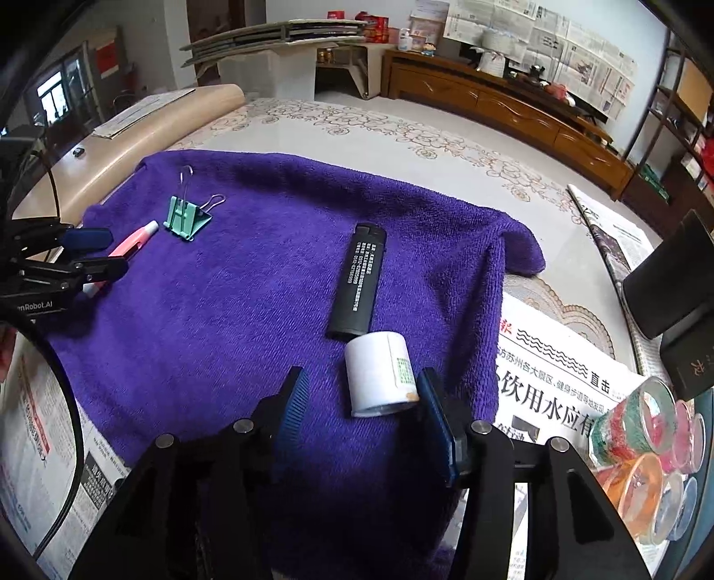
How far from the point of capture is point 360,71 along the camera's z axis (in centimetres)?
136.3

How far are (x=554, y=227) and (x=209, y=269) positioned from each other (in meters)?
0.303

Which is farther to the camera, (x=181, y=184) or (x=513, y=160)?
(x=513, y=160)

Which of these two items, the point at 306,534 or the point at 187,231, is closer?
the point at 306,534

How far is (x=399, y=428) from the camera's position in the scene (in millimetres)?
118

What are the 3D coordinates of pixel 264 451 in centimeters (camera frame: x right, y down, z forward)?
(-2.9, 4.3, 6.9)

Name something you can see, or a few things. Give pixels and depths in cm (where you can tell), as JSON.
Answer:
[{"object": "black box", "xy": [678, 286]}, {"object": "small white bottle", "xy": [379, 377], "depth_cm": 10.5}, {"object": "lighter", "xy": [357, 281], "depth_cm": 14.7}]

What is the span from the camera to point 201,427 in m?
0.110

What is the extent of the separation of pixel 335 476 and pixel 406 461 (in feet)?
0.107

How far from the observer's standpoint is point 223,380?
12.4 centimetres

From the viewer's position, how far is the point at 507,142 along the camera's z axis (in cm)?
128.9

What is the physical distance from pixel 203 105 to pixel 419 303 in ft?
1.498

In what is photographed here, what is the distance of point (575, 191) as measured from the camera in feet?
0.844

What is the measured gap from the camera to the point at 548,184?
26.7cm

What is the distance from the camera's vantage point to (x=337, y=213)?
18.6cm

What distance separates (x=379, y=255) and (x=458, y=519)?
0.151 metres

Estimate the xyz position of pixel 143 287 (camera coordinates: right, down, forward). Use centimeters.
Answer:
(-15.6, -1.2, 15.0)

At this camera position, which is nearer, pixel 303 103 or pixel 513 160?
pixel 513 160
